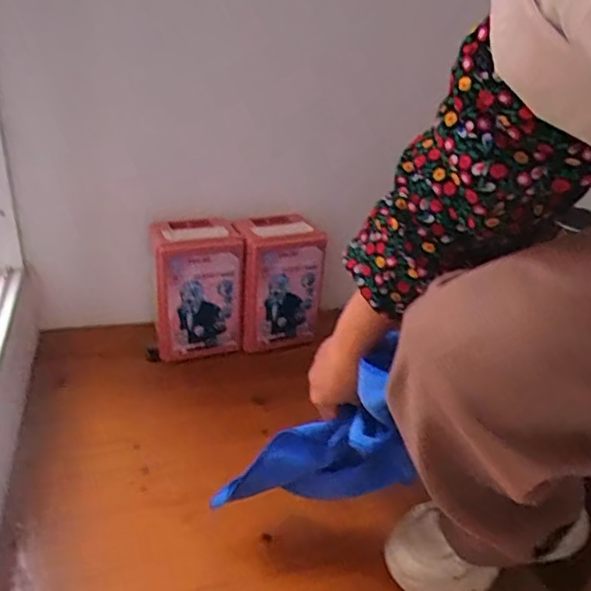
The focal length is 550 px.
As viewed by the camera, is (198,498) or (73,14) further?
(198,498)

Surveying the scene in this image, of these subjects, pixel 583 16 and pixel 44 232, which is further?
pixel 44 232

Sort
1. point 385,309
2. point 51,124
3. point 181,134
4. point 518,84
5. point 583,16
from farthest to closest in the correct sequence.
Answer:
point 51,124 → point 181,134 → point 385,309 → point 518,84 → point 583,16

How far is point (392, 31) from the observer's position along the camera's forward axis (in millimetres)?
591

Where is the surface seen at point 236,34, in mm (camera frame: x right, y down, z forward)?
(-42, -187, 397)

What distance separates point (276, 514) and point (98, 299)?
0.525m

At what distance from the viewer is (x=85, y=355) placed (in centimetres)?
96.0

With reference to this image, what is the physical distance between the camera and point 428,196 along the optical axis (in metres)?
0.401

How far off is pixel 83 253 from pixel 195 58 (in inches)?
22.83

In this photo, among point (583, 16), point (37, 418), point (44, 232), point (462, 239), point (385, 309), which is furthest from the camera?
point (44, 232)

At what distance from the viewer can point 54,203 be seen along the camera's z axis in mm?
830

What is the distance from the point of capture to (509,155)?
13.26 inches

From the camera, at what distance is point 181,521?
0.680 m

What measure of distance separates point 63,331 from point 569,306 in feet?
2.983

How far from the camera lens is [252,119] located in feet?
2.000

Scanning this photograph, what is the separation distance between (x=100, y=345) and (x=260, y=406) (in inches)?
12.90

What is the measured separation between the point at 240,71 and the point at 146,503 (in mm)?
524

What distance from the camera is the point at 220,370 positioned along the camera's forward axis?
0.938 m

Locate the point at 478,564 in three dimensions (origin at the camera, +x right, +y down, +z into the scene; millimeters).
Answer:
(198, 290, 598)

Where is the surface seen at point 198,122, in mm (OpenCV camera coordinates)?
(-100, -179, 574)

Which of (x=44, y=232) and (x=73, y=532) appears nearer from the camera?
(x=73, y=532)

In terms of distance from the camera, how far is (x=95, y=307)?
3.316 feet

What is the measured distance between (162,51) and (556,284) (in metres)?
0.299
